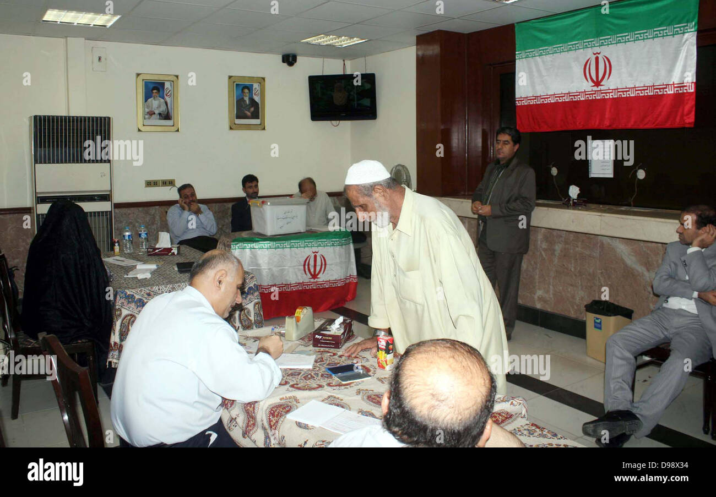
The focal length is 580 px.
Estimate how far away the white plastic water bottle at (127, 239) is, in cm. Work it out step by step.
Edge pixels: (126, 226), (128, 253)
Real span ~ 24.7 cm
Span in pixels = sqrt((128 - 126)**2 + (253 - 226)**2) = 27 px
Distance = focal length * real span / span in pixels = 580 * 24.7 / 27 = 530.6 cm
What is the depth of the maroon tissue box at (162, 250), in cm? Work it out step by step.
Edge pixels: (147, 251), (177, 250)
Real span ~ 25.9 cm
Span in pixels = sqrt((177 - 147)**2 + (251 - 250)**2) = 30 px
Distance = focal length * real span / span in pixels = 580 * 25.9 / 30 = 500.7 cm
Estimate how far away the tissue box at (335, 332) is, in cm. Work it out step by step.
Edge pixels: (312, 332), (353, 332)
Real span ~ 18.7 cm
Span in pixels = 353 - 312 = 41 px
Distance = focal length * real span / span in pixels = 580 * 18.7 / 41 = 264.5 cm
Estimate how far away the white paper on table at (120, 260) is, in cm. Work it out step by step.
Edge pixels: (103, 259), (142, 262)
Real span ~ 31.3 cm
Span in pixels = sqrt((142 - 103)**2 + (262 - 259)**2) = 39 px
Distance = focal length * real span / span in pixels = 580 * 31.3 / 39 = 465.5 cm
